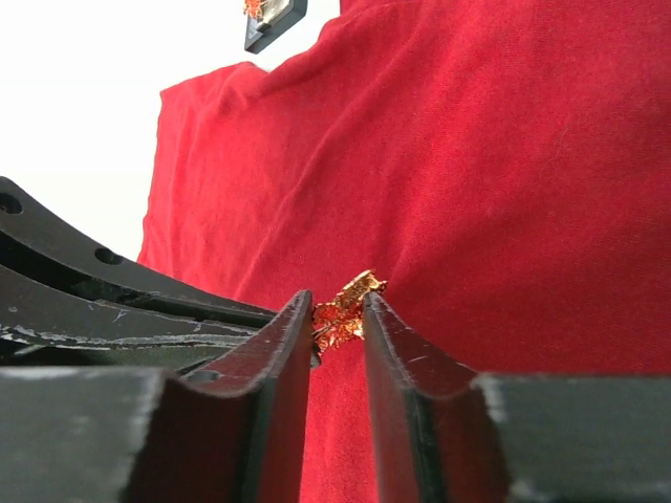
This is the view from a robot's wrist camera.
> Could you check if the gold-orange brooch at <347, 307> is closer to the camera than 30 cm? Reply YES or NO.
YES
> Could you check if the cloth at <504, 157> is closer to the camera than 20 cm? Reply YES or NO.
YES
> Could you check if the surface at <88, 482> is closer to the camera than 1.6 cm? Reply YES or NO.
NO
